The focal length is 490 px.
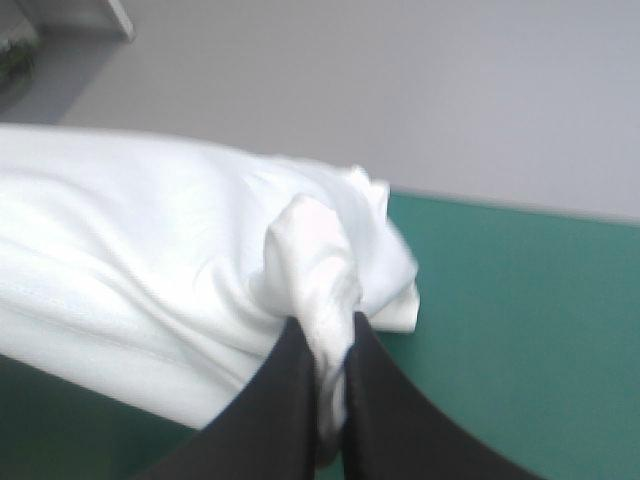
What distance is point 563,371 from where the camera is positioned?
1.368 ft

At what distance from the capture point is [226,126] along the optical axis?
2.270 ft

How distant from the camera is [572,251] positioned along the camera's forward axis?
483 mm

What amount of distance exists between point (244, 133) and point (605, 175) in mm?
441

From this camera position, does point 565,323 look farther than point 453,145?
No

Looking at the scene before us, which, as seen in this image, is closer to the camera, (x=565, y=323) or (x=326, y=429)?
(x=326, y=429)

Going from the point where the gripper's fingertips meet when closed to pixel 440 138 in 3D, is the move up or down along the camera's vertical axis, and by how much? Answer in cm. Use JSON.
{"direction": "up", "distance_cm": 12.9}

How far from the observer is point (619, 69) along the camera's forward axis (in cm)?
62.9

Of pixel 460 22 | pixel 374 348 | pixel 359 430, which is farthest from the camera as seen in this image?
pixel 460 22

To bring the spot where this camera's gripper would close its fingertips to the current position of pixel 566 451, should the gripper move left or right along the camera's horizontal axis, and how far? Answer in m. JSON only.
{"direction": "right", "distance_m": 0.187}

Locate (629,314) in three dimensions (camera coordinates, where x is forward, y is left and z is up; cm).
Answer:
(44.2, -27.5, -8.7)

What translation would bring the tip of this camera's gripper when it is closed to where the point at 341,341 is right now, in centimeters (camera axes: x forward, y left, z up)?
(-2.2, -0.3, 0.7)

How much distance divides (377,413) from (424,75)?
0.666m

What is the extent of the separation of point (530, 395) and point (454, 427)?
389 millimetres

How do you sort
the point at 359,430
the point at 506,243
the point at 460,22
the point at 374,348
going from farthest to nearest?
1. the point at 460,22
2. the point at 506,243
3. the point at 374,348
4. the point at 359,430

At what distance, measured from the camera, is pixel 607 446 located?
377 millimetres

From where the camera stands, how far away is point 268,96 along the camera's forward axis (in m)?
0.714

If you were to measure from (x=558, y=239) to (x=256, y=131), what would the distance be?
0.397 metres

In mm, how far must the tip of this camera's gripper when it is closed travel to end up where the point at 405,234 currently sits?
415

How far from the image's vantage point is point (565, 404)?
40.1cm

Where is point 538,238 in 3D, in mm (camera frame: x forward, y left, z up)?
(497, -220, -22)

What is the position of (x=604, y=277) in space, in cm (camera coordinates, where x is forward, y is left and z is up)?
(46.2, -26.5, -5.6)

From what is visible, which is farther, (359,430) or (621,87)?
(621,87)

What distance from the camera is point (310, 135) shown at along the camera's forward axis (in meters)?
0.655

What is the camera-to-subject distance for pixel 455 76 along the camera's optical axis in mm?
676

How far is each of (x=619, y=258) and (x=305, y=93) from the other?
1.440 feet

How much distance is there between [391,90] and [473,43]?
0.142 m
